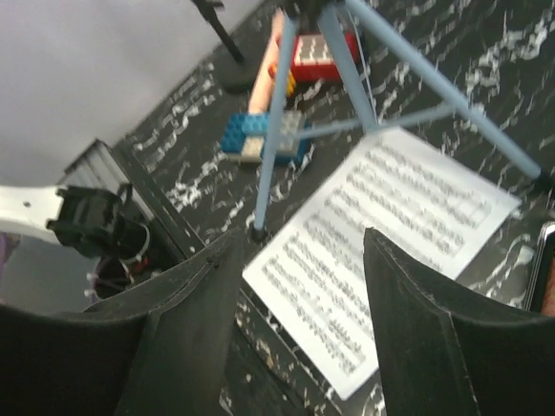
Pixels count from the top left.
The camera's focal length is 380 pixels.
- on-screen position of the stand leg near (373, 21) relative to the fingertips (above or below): Above.
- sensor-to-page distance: 48.1 centimetres.
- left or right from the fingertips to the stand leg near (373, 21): Right.
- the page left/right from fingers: 11.6 centimetres right.
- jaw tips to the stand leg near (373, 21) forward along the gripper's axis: 23.4 centimetres.
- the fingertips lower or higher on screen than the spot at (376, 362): Higher.
